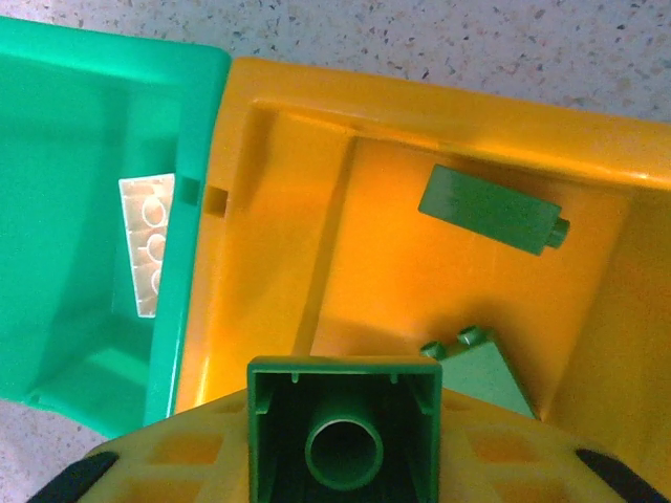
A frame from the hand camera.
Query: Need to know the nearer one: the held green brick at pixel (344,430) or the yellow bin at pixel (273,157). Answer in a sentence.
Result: The nearer to the camera, of the held green brick at pixel (344,430) and the yellow bin at pixel (273,157), is the held green brick.
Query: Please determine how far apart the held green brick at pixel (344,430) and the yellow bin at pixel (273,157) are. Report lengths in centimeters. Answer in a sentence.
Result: The distance of the held green brick at pixel (344,430) from the yellow bin at pixel (273,157) is about 7.0 centimetres.
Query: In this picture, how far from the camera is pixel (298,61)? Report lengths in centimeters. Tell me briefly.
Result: Pixel (298,61) appears at a camera distance of 17.1 centimetres.
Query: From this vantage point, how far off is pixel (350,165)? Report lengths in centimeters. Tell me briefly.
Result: The distance from the camera to pixel (350,165) is 16.3 centimetres.
